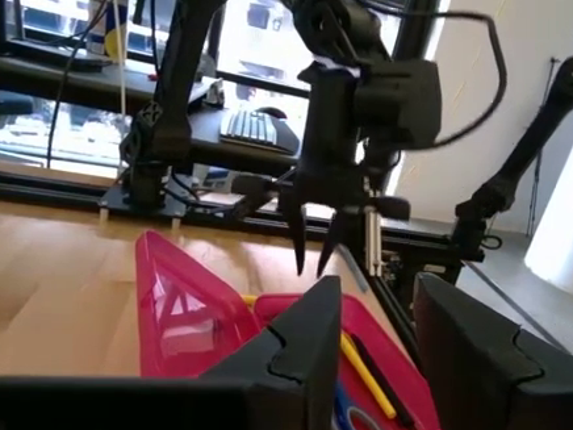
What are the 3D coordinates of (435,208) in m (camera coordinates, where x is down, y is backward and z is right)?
(-0.053, -3.417, 1.235)

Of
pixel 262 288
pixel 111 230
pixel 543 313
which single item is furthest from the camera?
pixel 543 313

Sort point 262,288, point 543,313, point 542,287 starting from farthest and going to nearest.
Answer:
1. point 542,287
2. point 543,313
3. point 262,288

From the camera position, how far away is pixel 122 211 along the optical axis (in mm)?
692

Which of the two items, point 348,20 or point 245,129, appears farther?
point 245,129

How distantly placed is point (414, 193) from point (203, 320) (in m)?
3.131

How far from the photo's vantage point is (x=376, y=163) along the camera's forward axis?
41.1 cm

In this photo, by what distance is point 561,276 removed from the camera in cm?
305.1

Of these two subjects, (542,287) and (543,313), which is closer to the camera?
(543,313)

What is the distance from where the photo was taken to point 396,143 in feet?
1.256

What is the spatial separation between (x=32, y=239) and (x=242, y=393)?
0.649 metres

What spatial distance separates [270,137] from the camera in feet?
3.621

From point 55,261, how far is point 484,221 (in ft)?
2.388

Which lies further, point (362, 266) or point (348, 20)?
point (362, 266)

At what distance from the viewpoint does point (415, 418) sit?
39.8 centimetres

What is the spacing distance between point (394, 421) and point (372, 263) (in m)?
0.322

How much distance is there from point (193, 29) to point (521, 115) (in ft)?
10.509

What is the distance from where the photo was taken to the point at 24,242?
1.915 feet

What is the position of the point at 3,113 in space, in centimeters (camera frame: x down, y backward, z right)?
(-51.8, -232.0, -144.4)

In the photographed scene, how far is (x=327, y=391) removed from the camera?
0.273ft

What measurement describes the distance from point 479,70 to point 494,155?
27.25 inches

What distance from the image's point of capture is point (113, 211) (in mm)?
691

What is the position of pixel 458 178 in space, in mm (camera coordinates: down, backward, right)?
(-296, -3306, 1382)
